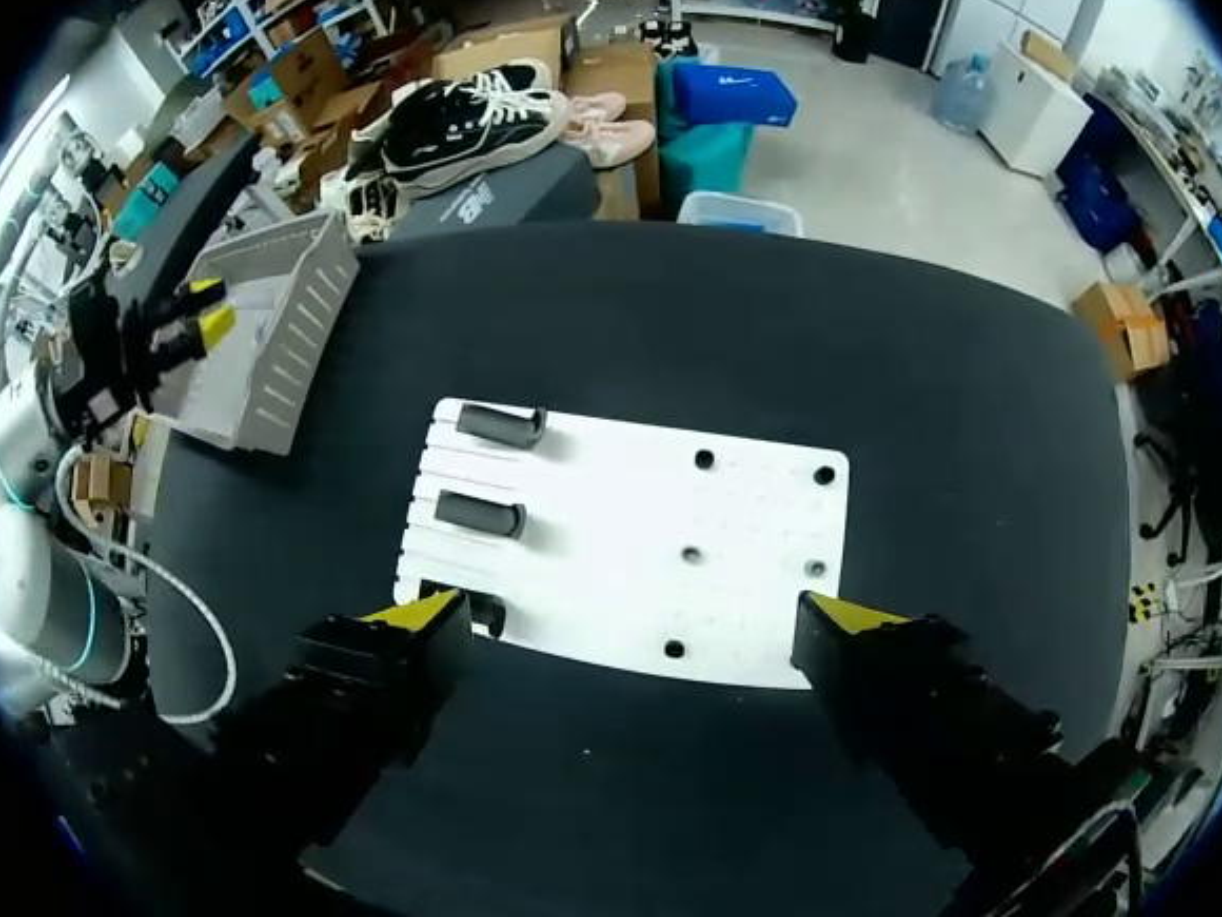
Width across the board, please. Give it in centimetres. Close to 15.9 cm.
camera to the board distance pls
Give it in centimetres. Roughly 27.3 cm.
